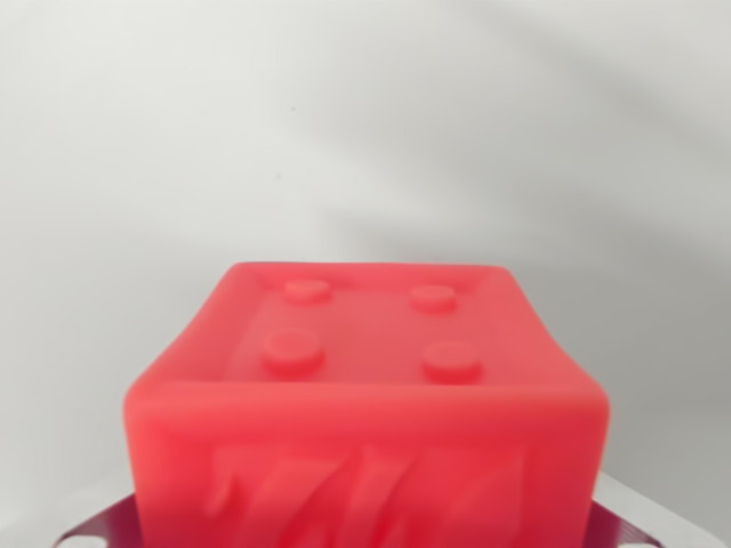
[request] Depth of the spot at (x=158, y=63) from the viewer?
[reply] The distance between the lens and the spot at (x=158, y=63) is 0.168 meters.
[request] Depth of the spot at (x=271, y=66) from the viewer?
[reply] The distance between the lens and the spot at (x=271, y=66) is 0.168 meters.
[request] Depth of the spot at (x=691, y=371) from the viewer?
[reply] The distance between the lens and the spot at (x=691, y=371) is 0.195 meters.
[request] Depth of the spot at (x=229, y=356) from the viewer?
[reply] The distance between the lens and the spot at (x=229, y=356) is 0.076 meters.
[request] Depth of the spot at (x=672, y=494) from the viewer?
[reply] The distance between the lens and the spot at (x=672, y=494) is 0.209 meters.
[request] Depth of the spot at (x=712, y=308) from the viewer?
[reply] The distance between the lens and the spot at (x=712, y=308) is 0.189 meters.
